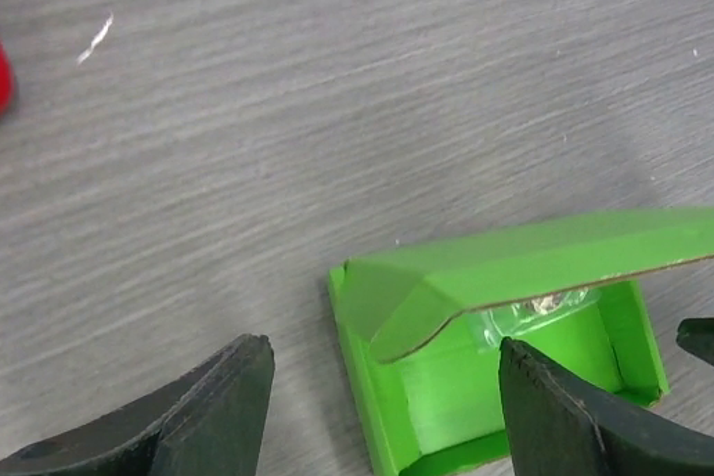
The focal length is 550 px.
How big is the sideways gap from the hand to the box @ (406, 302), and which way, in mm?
Right: 5 mm.
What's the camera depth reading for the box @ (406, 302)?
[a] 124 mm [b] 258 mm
a
